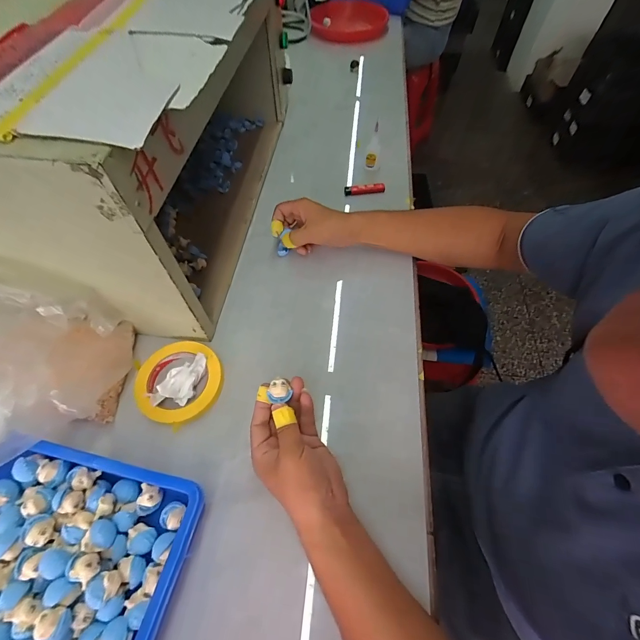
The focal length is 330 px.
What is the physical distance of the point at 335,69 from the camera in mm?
885

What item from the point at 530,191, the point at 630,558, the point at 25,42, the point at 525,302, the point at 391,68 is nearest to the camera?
the point at 630,558

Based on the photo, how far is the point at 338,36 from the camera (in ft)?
3.159

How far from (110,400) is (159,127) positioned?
0.328m

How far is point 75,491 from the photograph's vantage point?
13.57 inches

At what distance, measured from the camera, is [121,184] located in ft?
0.859

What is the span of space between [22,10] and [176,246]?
39.3 cm

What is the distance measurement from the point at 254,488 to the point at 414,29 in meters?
1.730

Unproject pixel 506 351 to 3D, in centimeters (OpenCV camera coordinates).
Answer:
(71.1, 11.9, 124.2)

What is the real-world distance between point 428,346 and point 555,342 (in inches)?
32.16

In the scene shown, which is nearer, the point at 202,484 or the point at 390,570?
the point at 390,570

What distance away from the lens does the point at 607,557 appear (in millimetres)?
239

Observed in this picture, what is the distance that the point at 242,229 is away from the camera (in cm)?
58.2

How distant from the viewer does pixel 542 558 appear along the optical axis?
0.300m

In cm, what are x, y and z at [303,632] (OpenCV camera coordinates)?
(-1.6, 29.8, 31.2)

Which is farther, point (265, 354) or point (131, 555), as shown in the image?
point (265, 354)

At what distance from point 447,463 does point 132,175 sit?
0.543 metres

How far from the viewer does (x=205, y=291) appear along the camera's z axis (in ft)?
1.650

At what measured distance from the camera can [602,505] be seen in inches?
9.80

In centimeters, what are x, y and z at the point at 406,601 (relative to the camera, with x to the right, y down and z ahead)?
(7.9, 25.5, 29.5)

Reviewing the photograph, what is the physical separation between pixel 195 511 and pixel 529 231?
49.5cm

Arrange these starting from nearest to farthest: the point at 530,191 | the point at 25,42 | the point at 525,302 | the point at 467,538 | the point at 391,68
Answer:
the point at 25,42 < the point at 467,538 < the point at 391,68 < the point at 525,302 < the point at 530,191

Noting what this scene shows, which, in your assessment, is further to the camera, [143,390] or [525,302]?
[525,302]
